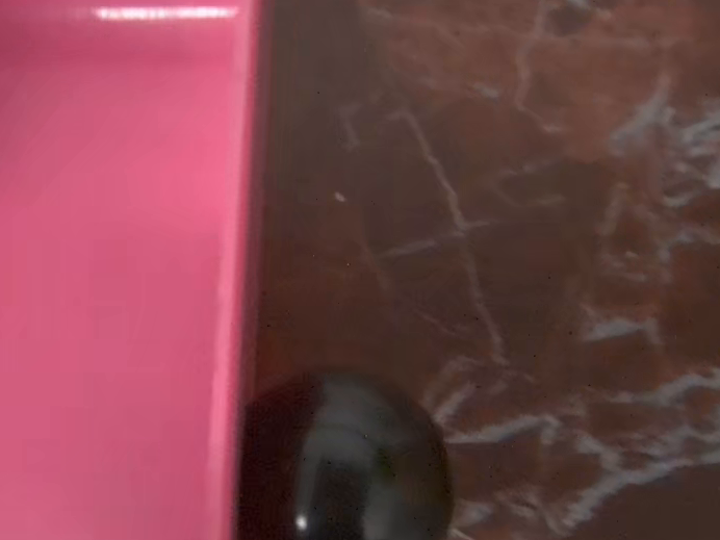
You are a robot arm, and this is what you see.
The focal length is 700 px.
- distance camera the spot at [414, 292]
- Depth: 191 millimetres.
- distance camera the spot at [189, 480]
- Depth: 117 millimetres.
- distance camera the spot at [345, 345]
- Depth: 187 millimetres.
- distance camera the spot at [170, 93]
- Depth: 128 millimetres.
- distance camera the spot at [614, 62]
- Depth: 205 millimetres.
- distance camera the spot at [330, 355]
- Depth: 186 millimetres.
